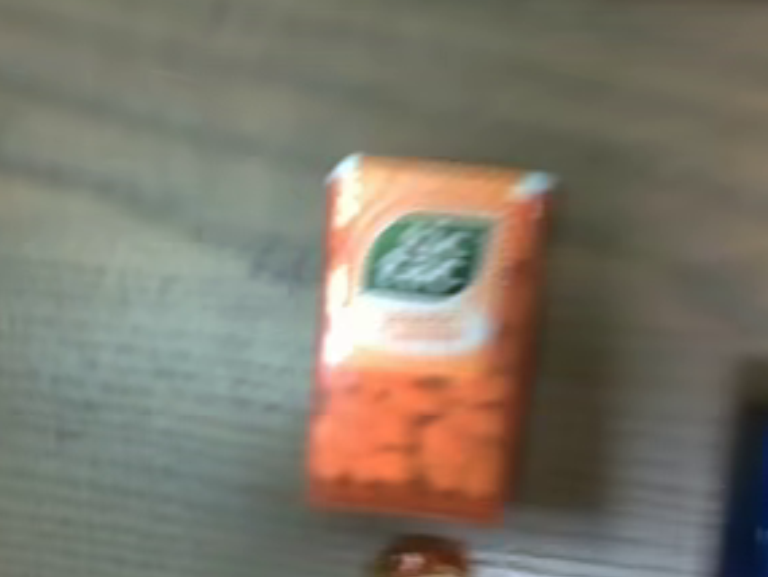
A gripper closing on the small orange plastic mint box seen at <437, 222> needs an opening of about 3.7 centimetres.
